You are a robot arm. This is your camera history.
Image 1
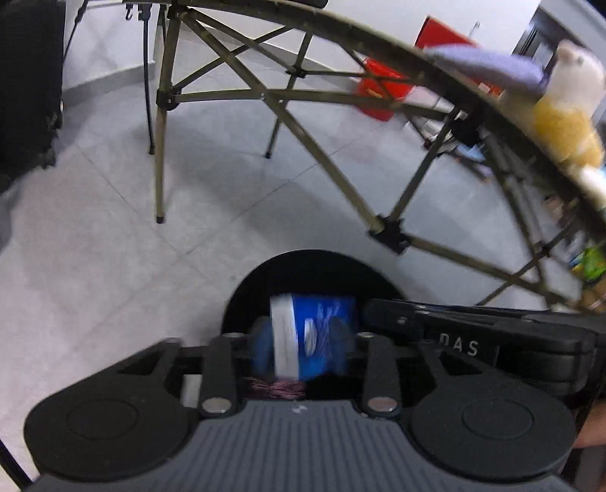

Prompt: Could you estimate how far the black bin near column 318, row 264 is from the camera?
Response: 32.8 cm.

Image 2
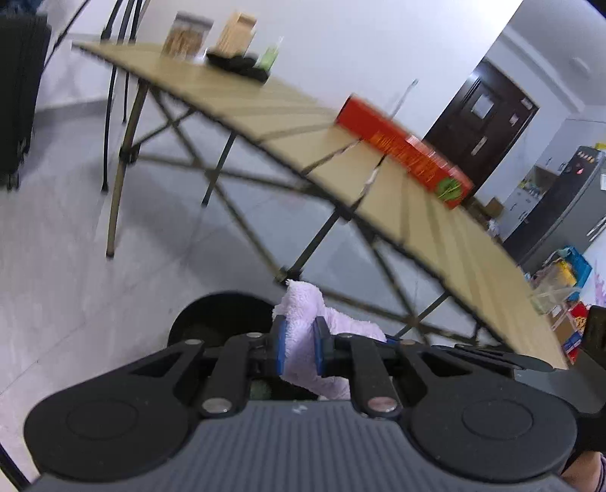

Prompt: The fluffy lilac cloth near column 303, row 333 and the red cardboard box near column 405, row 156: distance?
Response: 52.8 cm.

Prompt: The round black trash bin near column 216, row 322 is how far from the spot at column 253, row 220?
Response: 64.5 cm.

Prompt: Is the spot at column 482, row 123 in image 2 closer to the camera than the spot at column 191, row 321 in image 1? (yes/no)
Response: No.

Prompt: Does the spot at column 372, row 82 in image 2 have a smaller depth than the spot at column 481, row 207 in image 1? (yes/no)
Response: No.

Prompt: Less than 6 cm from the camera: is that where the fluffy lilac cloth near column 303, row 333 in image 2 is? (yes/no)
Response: No.

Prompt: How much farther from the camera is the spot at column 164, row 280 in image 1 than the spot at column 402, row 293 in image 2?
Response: 15.5 cm.

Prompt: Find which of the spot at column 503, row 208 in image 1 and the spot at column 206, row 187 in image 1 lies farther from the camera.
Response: The spot at column 503, row 208 in image 1.

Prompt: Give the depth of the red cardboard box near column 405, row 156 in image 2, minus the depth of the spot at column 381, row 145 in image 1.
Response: -67.7 cm.

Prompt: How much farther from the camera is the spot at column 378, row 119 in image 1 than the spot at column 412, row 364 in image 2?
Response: 136.7 cm.

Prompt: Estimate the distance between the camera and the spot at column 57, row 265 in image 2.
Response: 50.9 cm.

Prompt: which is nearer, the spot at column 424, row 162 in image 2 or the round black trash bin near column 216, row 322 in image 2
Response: The round black trash bin near column 216, row 322 in image 2.

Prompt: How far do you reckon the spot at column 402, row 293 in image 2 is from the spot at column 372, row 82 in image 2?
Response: 164.3 cm.

